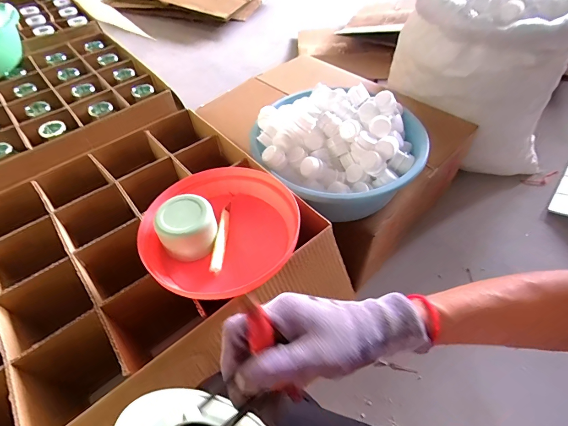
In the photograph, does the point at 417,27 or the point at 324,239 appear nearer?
the point at 324,239

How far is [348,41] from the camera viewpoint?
204.9 cm

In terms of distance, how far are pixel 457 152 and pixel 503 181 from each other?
13.99 inches

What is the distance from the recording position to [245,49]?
2.056 meters

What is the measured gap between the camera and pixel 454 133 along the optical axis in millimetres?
1273

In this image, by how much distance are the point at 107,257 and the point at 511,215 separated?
158.4 centimetres

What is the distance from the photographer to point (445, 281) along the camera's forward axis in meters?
1.068

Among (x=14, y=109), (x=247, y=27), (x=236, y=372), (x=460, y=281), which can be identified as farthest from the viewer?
(x=247, y=27)

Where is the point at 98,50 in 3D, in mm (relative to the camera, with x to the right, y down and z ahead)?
(-585, -512, 1056)

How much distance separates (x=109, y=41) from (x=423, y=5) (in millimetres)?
983

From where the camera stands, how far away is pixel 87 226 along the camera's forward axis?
2.045ft

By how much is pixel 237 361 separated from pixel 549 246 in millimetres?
1678

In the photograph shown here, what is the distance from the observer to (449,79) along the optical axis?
1.109 m

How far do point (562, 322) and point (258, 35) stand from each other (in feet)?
7.597

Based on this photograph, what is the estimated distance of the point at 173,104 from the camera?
88.0cm

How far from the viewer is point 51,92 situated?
0.912m

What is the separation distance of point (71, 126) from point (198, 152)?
33.1 centimetres

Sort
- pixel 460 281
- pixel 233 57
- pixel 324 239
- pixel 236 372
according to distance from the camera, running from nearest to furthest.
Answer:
pixel 236 372 < pixel 324 239 < pixel 460 281 < pixel 233 57

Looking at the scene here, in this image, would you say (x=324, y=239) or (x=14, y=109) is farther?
(x=14, y=109)

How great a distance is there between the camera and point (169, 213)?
0.487 meters

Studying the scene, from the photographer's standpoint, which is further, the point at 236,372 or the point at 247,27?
the point at 247,27

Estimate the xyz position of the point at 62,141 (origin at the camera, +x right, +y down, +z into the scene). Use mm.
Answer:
(-509, -164, 768)

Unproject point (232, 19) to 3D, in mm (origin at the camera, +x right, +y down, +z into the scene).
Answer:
(-339, -1285, 2223)
